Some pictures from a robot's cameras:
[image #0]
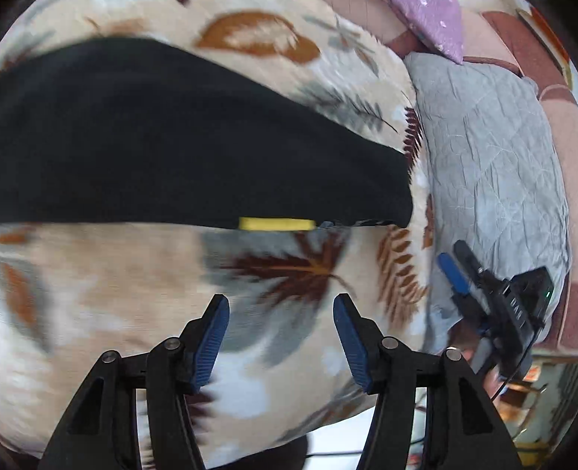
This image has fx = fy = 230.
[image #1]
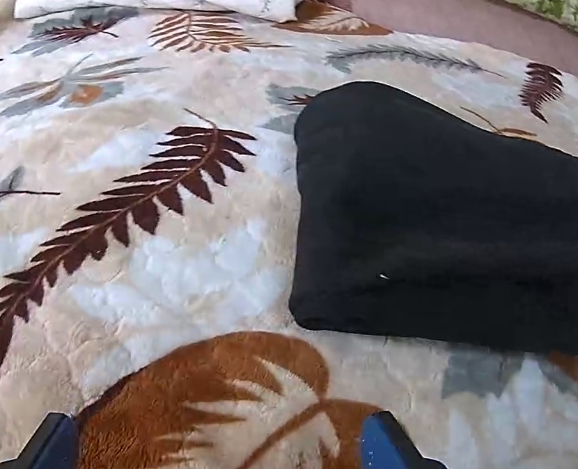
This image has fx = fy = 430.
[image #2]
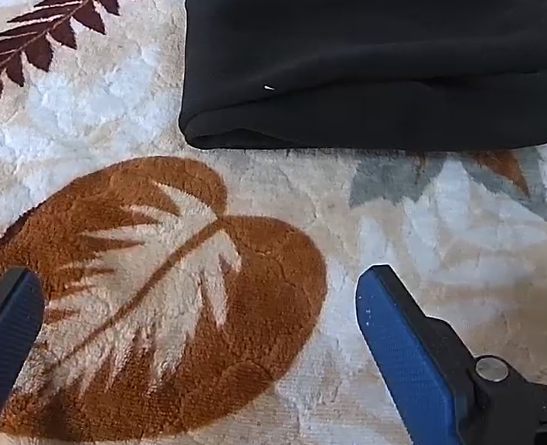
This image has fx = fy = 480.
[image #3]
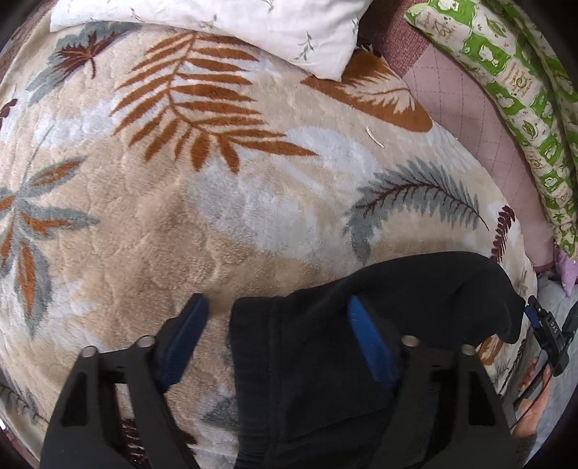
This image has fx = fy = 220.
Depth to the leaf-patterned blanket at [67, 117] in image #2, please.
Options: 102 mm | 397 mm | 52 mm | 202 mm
202 mm

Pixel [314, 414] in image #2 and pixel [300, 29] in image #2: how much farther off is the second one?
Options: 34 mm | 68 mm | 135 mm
34 mm

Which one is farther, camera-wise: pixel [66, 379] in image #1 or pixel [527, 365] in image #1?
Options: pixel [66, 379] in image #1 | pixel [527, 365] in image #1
pixel [527, 365] in image #1

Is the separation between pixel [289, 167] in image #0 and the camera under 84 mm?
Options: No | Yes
No

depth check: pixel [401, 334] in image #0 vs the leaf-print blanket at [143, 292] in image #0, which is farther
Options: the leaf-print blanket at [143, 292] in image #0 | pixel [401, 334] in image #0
pixel [401, 334] in image #0

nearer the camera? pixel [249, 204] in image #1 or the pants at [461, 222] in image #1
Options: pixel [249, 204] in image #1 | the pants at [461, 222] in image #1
the pants at [461, 222] in image #1

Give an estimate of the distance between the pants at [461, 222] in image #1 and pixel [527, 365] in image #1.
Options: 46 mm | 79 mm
79 mm

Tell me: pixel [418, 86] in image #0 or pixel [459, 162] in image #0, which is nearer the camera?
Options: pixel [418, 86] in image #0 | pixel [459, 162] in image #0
pixel [459, 162] in image #0

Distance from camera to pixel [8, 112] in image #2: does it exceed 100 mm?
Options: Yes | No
Yes

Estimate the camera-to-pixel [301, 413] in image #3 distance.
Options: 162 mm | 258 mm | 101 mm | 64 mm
101 mm

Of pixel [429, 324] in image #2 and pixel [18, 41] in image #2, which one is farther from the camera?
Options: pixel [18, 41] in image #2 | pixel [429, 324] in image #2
pixel [18, 41] in image #2

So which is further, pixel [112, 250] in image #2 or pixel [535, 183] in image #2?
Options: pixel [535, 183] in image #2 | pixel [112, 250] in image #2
pixel [535, 183] in image #2

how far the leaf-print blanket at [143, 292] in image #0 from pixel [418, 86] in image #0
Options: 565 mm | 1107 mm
565 mm

